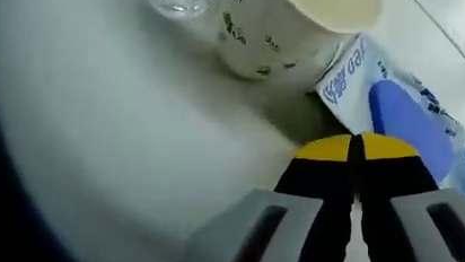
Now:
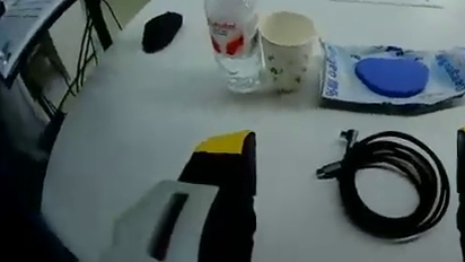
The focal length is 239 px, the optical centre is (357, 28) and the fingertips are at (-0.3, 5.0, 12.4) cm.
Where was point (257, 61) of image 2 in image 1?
out of view
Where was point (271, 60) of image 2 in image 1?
out of view
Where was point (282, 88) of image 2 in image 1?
[231, 66]
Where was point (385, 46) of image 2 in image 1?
[423, 86]
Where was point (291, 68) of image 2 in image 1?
[264, 53]
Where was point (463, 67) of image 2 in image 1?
out of view
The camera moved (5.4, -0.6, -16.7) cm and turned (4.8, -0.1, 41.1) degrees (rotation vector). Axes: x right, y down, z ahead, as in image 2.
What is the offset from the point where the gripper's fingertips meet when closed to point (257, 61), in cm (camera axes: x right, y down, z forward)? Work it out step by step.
Same point in image 1: out of view, so can't triangulate
Depth: about 26.1 cm
Right of the camera: about -11.6 cm
Down from the camera: about 3.9 cm
Offset = (right, down, depth) - fingertips = (-11.6, 3.9, 26.1) - (-0.3, 5.0, 12.4) = (-11.3, -1.1, 13.7) cm
If I closed now, would that point be between the fingertips? no
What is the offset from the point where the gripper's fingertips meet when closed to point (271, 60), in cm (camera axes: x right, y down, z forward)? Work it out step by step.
Same point in image 1: out of view, so can't triangulate
Depth: about 25.1 cm
Right of the camera: about -9.5 cm
Down from the camera: about 3.6 cm
Offset = (right, down, depth) - fingertips = (-9.5, 3.6, 25.1) - (-0.3, 5.0, 12.4) = (-9.2, -1.4, 12.7) cm
If I closed now, would that point be between the fingertips? no
